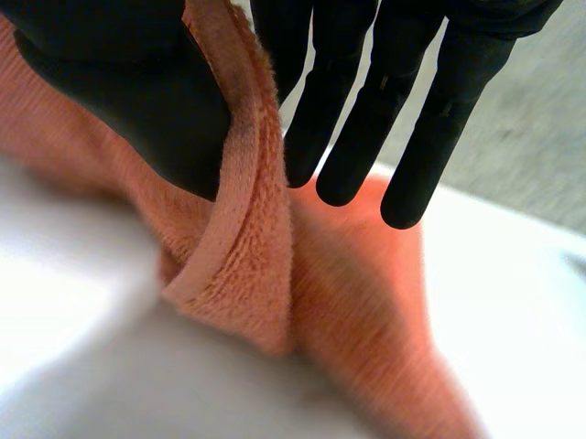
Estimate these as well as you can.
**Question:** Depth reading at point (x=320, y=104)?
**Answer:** 0.137 meters

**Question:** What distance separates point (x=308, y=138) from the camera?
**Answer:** 0.140 meters

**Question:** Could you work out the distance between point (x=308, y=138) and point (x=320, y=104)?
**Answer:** 0.013 meters

